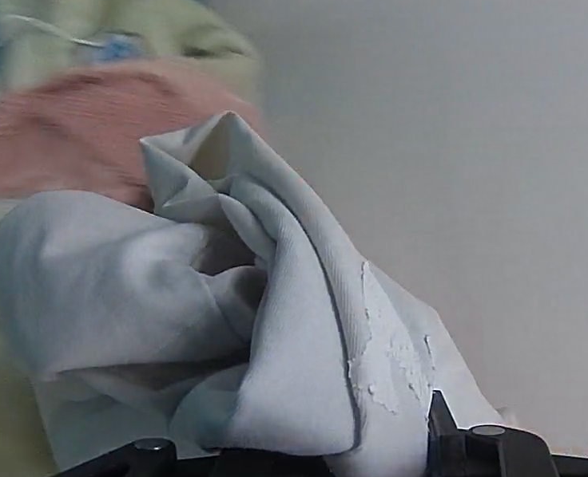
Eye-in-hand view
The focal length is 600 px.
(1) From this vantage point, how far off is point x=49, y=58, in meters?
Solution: 0.523 m.
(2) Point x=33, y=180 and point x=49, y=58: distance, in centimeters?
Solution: 13.7 cm.
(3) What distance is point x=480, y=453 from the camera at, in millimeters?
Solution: 95 mm.
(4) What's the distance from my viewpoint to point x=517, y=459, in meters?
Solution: 0.086 m.
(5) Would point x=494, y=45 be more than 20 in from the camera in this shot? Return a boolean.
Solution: True
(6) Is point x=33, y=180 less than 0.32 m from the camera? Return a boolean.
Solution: False
